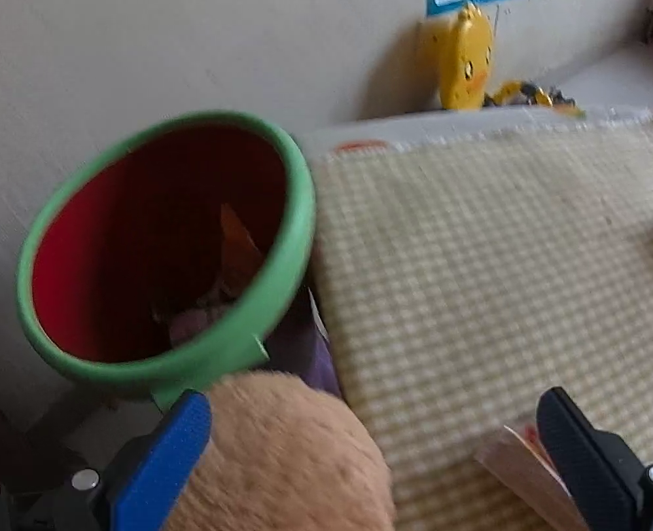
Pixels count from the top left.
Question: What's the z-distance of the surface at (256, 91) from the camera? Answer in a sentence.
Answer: The depth of the surface at (256, 91) is 525 mm.

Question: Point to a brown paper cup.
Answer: I don't see a brown paper cup.

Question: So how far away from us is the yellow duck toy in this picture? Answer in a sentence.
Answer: From where the picture was taken, the yellow duck toy is about 621 mm away.

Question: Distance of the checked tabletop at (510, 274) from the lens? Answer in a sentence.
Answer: Measured from the camera, the checked tabletop at (510, 274) is 251 mm away.

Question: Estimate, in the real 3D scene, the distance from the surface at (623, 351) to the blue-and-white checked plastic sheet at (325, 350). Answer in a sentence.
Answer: I don't see the blue-and-white checked plastic sheet anywhere in the frame.

